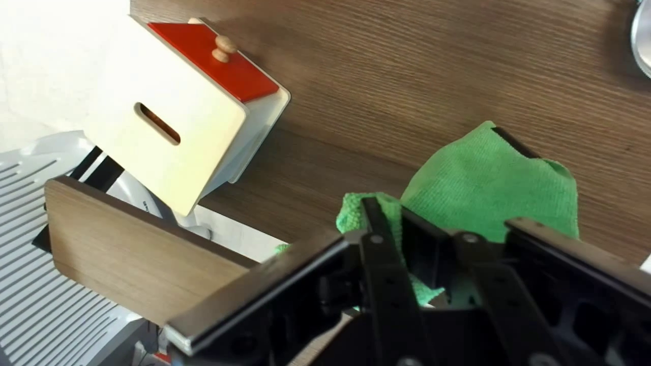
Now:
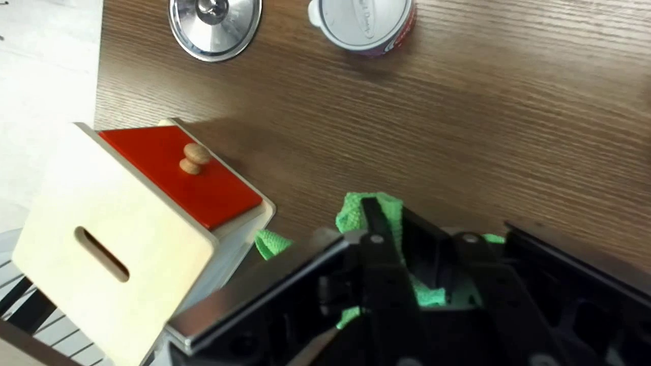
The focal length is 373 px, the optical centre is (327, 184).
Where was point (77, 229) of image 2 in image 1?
[136, 104]
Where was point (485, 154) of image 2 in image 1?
[463, 42]
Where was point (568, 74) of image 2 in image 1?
out of view
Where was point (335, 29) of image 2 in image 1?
out of view
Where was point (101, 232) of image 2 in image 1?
[155, 106]
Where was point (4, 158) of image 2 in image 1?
[22, 78]
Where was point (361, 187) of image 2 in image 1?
[361, 76]
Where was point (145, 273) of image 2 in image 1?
[192, 136]
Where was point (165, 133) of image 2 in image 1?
[196, 29]
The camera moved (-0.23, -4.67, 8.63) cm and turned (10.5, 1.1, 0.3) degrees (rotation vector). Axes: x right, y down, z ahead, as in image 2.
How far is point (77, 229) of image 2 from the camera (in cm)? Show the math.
Same point in image 1: (136, 104)
Lens distortion: small
With the camera's turn undone = (136, 104) rotated by (-10.5, -1.1, -0.3) degrees = (131, 174)
Disparity in y = 174 - 229 = -55 px
Pixels from centre = 174 - 184 = -10 px
Depth = (focal length * move down - pixels from centre * move ahead) / disparity = (373 * (-4.67) - (-10) * 8.63) / (-55) = (-1741.91 - (-86.3)) / (-55) = -1655.61 / (-55) = 30.1 cm
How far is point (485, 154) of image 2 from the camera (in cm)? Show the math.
Same point in image 1: (463, 42)
Lens distortion: small
With the camera's turn undone = (463, 42) rotated by (-10.5, -1.1, -0.3) degrees = (448, 116)
Disparity in y = 116 - 154 = -38 px
Pixels from centre = 116 - 184 = -68 px
Depth = (focal length * move down - pixels from centre * move ahead) / disparity = (373 * (-4.67) - (-68) * 8.63) / (-38) = (-1741.91 - (-586.84)) / (-38) = -1155.07 / (-38) = 30.4 cm
